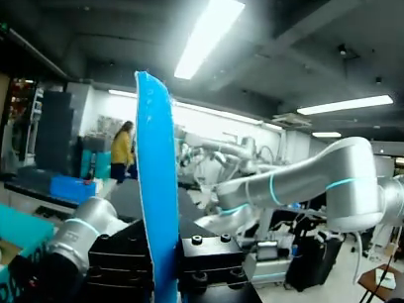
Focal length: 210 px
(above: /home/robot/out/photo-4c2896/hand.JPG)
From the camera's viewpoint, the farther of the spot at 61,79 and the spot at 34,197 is the spot at 61,79.
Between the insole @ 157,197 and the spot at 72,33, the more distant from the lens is the spot at 72,33.
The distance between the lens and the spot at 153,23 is 2.39 metres.
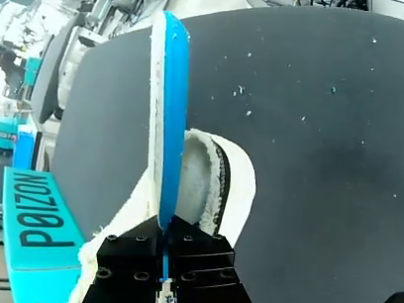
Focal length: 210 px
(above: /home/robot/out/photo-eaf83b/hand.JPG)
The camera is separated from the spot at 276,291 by 0.14 metres.
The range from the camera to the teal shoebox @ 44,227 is 0.29 metres.
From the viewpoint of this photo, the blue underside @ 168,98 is 0.08 metres away.
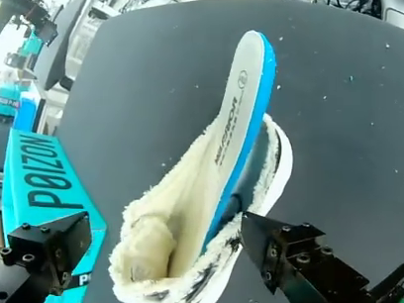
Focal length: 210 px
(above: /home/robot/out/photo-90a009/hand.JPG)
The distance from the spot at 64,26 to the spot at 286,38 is 1.39 metres.
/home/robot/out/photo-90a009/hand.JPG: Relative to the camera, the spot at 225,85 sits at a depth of 0.23 metres.
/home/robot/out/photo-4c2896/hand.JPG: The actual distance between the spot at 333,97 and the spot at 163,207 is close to 4.44 metres.
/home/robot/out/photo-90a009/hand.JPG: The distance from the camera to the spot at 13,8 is 0.14 metres.
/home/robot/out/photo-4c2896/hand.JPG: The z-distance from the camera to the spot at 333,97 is 3.47 metres.
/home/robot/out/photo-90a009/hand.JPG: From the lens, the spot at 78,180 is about 0.39 metres away.
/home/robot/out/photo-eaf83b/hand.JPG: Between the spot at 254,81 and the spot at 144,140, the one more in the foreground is the spot at 254,81.
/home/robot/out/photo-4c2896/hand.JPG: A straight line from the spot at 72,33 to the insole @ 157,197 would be 4.09 metres long.
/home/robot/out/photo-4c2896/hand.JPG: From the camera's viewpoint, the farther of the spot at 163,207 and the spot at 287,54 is the spot at 287,54.
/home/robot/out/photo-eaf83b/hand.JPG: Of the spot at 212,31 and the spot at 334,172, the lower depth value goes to the spot at 334,172.
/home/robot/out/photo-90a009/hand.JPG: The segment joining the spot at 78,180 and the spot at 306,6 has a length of 0.50 metres.
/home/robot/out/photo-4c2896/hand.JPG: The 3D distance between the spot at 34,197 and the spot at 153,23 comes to 2.51 metres.
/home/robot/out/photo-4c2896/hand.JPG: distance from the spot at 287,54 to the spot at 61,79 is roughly 4.65 metres
